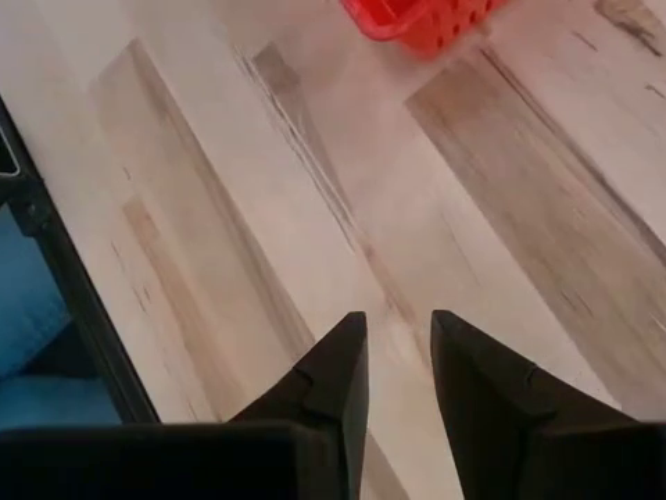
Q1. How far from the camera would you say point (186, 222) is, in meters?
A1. 0.225 m

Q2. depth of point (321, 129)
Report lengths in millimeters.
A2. 199 mm

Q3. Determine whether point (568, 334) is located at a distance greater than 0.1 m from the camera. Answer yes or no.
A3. Yes

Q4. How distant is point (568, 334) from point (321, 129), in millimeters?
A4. 130 mm

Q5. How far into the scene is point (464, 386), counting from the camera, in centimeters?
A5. 8.0 cm

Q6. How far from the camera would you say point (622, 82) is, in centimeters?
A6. 15.5 cm

